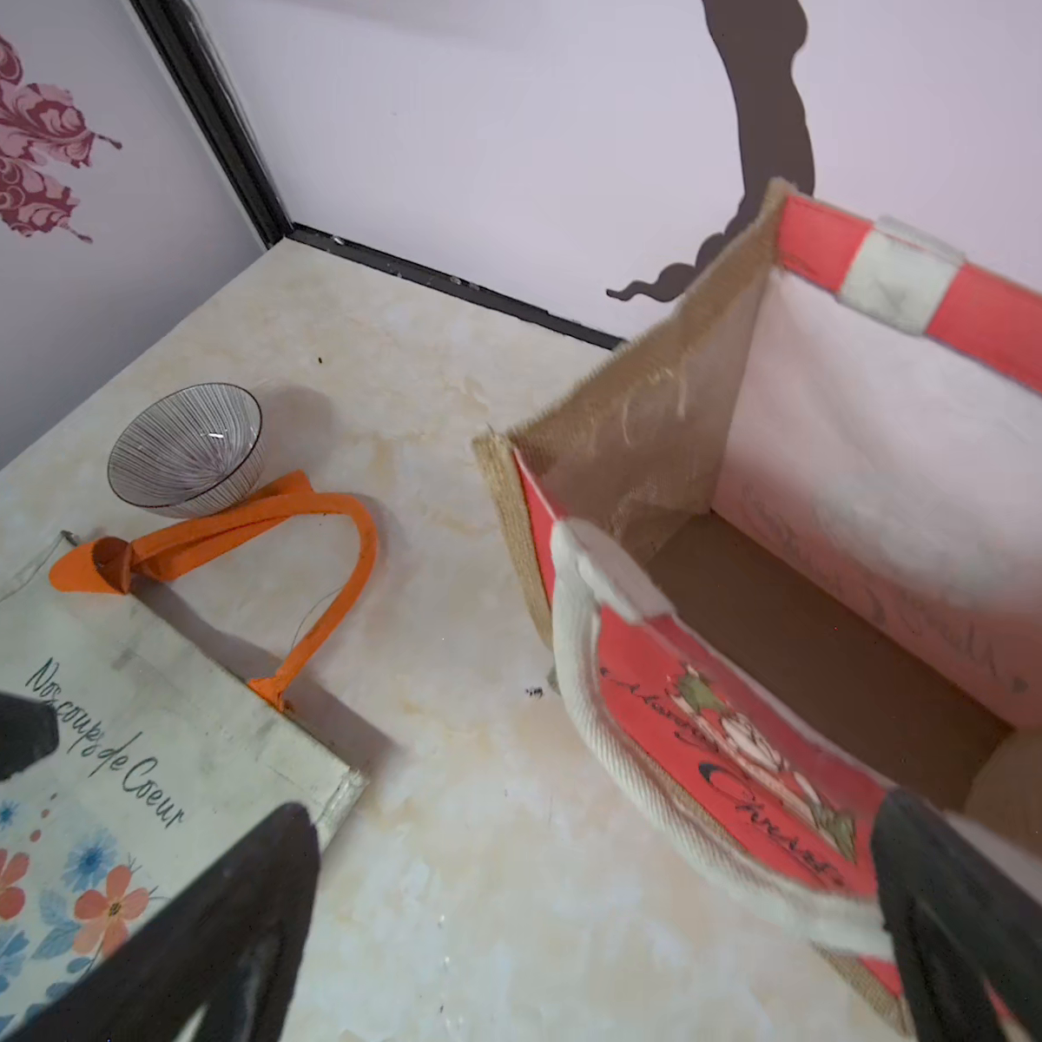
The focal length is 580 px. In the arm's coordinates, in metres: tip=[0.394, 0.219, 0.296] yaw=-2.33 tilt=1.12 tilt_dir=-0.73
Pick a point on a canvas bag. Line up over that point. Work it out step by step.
Canvas bag: at (159, 722)
Going straight down, the gripper lands at: (628, 940)
Offset right in the image ≈ -0.299 m
Offset up in the image ≈ 0.103 m
Image right, in the arm's axes = (cos(yaw), sin(yaw)) = (cos(-2.33), sin(-2.33)) = (-0.688, -0.725)
Image up, in the arm's axes = (-sin(yaw), cos(yaw)) = (0.725, -0.688)
Move = offset right * image right + offset up * image up = -0.299 * (-0.688, -0.725) + 0.103 * (0.725, -0.688) = (0.280, 0.146) m
Goal = tip + move = (0.394, 0.219) + (0.280, 0.146) = (0.674, 0.365) m
Length of the move = sqrt(0.280^2 + 0.146^2) = 0.316 m
Lined up before moving (within 0.02 m)? 0.316 >= 0.02, so no
